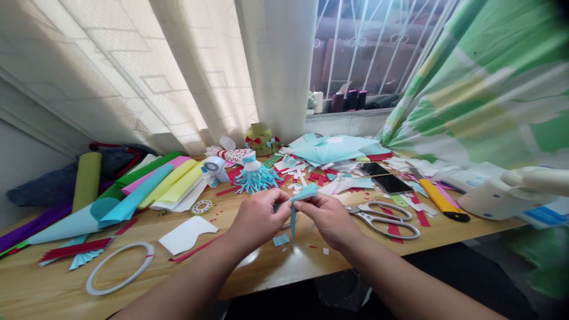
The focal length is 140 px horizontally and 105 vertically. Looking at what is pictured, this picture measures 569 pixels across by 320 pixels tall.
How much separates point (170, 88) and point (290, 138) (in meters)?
0.50

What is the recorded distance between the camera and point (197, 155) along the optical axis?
0.66 metres

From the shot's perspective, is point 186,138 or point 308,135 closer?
point 186,138

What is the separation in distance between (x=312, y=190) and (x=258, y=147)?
414 millimetres

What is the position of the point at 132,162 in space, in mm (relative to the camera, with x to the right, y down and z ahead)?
(-555, 17, 524)

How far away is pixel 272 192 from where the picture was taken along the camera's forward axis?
0.21 m

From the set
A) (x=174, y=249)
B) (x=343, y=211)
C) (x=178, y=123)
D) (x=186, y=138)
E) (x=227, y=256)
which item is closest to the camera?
(x=227, y=256)

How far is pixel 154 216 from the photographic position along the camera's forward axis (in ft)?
1.21

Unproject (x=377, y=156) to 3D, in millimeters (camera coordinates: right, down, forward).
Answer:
(404, -11, 574)

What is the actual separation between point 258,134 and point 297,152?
0.19 metres

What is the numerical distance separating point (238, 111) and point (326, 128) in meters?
0.43

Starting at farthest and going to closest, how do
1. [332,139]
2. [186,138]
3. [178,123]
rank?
[332,139], [186,138], [178,123]

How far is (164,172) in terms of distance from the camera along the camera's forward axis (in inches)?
19.13

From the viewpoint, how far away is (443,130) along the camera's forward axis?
418 mm

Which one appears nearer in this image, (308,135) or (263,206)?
(263,206)

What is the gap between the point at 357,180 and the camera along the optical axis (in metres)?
0.42

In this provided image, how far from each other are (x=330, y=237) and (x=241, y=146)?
0.59 meters

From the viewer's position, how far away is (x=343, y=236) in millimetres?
181

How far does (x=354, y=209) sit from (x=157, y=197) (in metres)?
0.54

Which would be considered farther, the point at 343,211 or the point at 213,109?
the point at 213,109

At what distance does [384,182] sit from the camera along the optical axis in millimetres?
750

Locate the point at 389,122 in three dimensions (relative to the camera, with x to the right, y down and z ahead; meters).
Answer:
(0.435, -0.190, 0.550)

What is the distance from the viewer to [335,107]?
0.65 meters
